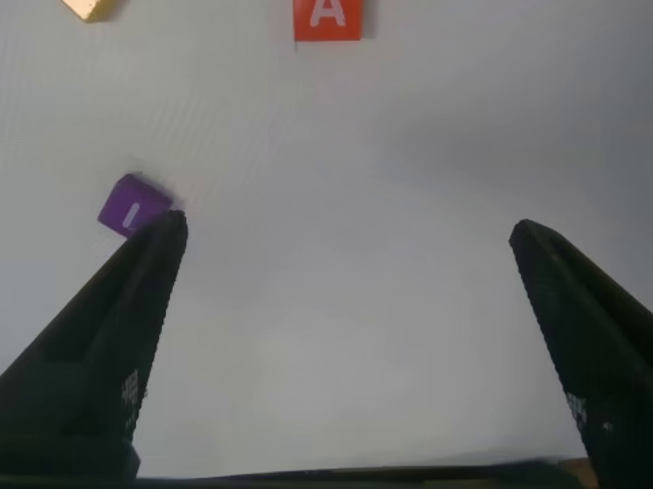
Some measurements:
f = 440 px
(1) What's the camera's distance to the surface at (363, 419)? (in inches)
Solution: 13.2 in.
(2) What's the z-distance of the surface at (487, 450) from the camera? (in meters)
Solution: 0.350 m.
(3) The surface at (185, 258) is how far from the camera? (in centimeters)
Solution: 27.2 cm.
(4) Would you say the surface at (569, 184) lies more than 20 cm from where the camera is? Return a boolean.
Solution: True
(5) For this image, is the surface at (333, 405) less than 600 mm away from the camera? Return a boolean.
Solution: True
